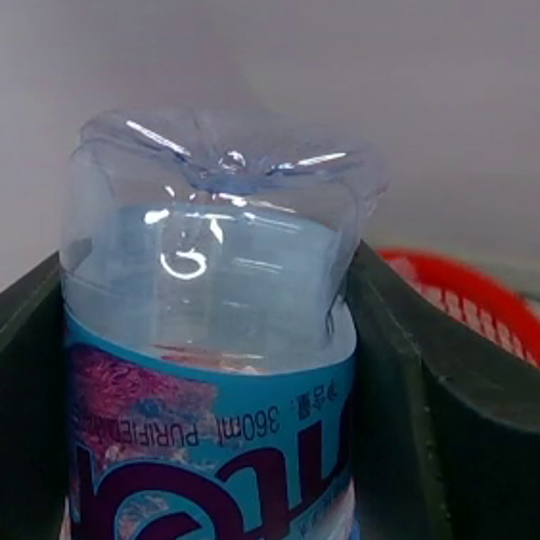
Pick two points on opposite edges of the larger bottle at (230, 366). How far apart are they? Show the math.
Actual size ≈ 4.0 cm
Endpoints: (68, 356), (351, 374)
Size in the image = √((351 − 68)² + (374 − 356)²) = 284 px
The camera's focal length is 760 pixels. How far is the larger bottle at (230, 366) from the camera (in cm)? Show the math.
Distance from the camera = focal length × actual size / size in the image = 760 × 4.0 / 284 = 10.7 cm
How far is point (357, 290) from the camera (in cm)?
11.6
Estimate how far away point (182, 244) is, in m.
0.114
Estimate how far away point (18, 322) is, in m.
0.101
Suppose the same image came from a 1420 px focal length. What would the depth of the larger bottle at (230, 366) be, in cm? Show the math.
Distance from the camera = focal length × actual size / size in the image = 1420 × 4.0 / 284 = 20.0 cm
